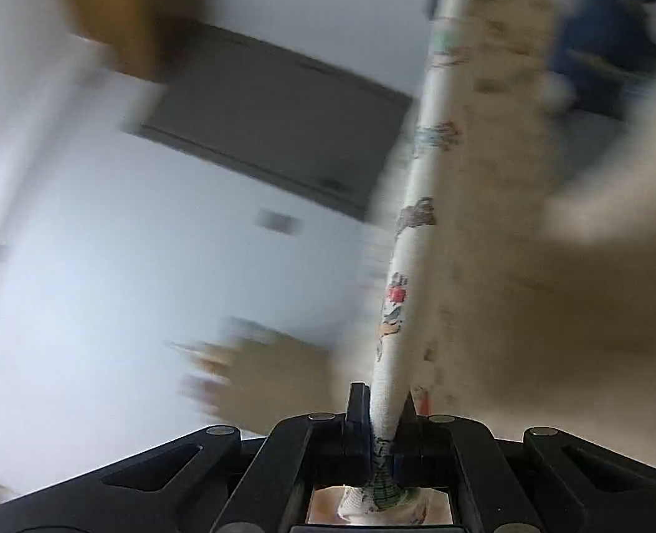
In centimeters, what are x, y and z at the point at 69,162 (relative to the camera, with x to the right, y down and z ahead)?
(-133.5, -53.3, 209.1)

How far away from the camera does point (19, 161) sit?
6.622 feet

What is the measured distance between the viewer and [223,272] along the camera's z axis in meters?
2.130

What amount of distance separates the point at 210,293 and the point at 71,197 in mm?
876

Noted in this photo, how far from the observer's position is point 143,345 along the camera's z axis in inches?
78.69

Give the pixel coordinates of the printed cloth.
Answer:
(426, 194)

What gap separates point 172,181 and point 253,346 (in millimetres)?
1014

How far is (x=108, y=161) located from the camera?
2131mm

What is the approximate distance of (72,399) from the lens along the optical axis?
6.193 ft

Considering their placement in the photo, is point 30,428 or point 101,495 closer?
point 101,495

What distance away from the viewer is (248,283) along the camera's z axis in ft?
6.999

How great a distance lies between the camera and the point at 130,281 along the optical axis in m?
2.046

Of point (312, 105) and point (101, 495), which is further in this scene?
point (312, 105)

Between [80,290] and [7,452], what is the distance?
917mm

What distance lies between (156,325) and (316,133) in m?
1.232

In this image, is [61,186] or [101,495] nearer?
[101,495]

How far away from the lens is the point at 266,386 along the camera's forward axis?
158.0 cm

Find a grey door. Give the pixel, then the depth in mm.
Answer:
[283, 126], 2331 mm

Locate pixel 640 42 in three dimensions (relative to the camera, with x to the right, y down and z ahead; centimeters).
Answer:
(92.8, -70.8, 107.2)
